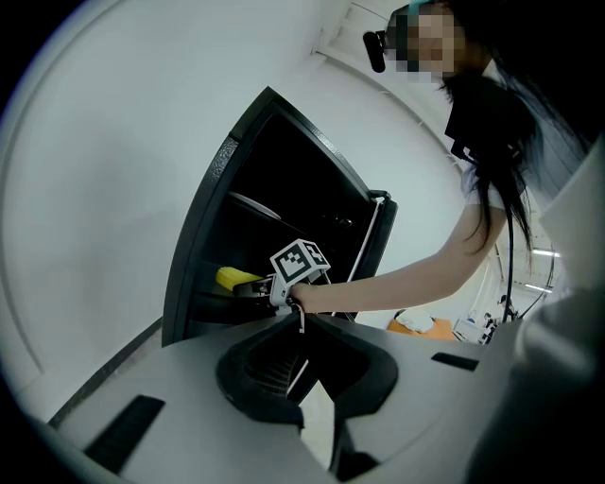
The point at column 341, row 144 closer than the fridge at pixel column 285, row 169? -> No
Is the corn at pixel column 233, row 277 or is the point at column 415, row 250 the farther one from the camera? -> The point at column 415, row 250
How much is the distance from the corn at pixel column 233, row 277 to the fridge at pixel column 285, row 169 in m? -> 0.277 metres
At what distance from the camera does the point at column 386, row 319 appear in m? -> 1.210 metres
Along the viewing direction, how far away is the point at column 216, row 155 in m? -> 0.149 metres
